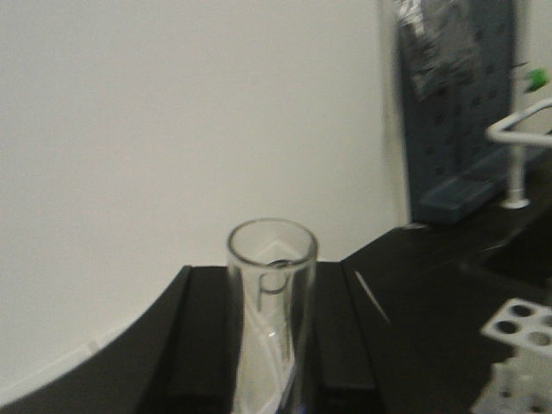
(1) Please compare the test tube near (272,320) and the spot at pixel (76,180) and say which is nearer to the camera.
Solution: The test tube near (272,320)
(2) is the spot at pixel (420,183) nearer to camera compared to the spot at pixel (78,370)
Write 1 for yes and 0 for no.
Solution: 0
(3) The spot at pixel (312,373) and the spot at pixel (380,167): which is further from the camera?
Solution: The spot at pixel (380,167)
